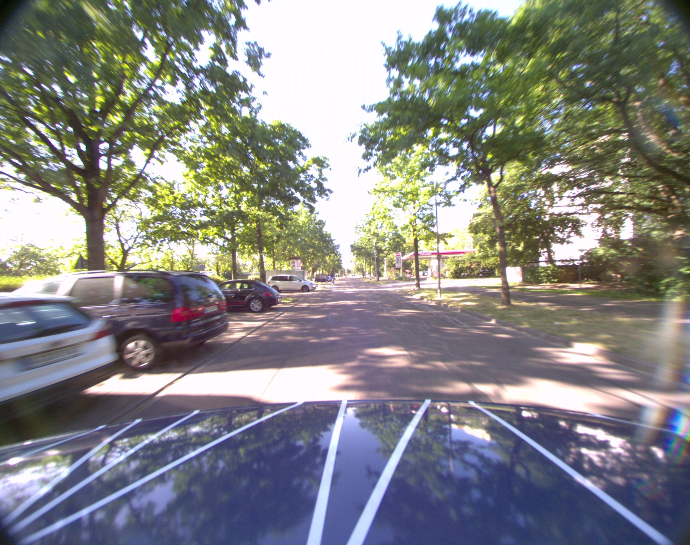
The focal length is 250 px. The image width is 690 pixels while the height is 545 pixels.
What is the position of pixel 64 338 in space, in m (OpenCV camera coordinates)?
(-3.20, 0.76, 2.80)

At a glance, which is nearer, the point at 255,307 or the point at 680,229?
the point at 255,307

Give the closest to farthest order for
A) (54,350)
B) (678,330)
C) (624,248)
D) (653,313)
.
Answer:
(54,350) → (678,330) → (653,313) → (624,248)

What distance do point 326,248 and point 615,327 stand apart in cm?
4469

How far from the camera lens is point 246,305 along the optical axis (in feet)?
36.0

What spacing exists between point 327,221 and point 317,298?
4406 centimetres

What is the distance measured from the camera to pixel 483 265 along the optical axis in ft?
122

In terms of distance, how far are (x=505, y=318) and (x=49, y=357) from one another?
32.7 ft

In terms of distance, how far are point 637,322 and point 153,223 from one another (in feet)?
73.7

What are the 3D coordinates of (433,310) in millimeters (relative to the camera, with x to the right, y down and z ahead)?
(3918, 1682, 10829)

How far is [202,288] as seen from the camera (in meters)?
5.17

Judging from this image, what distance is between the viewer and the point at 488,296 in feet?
45.7

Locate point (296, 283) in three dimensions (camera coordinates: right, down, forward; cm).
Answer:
(-467, 107, 2368)

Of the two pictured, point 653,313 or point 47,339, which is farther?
point 653,313

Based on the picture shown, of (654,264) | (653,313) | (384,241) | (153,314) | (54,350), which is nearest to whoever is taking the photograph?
(54,350)

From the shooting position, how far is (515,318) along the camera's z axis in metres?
7.94

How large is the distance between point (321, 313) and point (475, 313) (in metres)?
6.19

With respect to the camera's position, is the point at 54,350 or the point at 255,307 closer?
the point at 54,350

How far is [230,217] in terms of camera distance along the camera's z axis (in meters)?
11.7

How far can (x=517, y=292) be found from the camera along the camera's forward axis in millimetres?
14895

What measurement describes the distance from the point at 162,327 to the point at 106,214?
28.3ft

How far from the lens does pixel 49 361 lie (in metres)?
2.54

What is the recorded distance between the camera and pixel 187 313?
443cm
